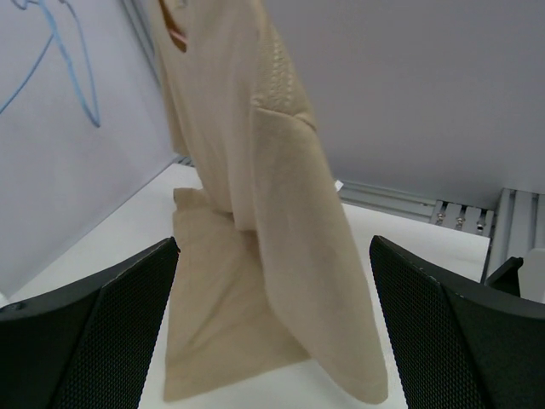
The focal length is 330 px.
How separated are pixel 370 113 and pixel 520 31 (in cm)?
22.9

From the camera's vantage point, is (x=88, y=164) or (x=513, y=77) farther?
(x=88, y=164)

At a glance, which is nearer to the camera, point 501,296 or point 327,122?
point 501,296

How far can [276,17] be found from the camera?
0.567 m

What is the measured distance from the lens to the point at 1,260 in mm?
601

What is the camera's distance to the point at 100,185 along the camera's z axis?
2.391ft

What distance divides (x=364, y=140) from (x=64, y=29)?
600mm

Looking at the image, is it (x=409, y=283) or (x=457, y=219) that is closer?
(x=409, y=283)

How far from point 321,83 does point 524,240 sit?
40.5 centimetres

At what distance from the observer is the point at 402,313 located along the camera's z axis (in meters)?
0.114

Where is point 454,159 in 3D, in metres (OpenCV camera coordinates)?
(0.300, -0.079, 0.554)

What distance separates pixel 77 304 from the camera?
79 millimetres

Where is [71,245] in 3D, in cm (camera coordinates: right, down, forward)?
(-42.4, 8.1, 68.8)

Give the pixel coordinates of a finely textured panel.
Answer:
(281,81)

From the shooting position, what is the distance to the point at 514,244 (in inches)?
18.20

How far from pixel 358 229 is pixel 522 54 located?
0.323 metres

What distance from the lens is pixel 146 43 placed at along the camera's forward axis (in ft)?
2.419

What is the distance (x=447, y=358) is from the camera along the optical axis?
0.084 m
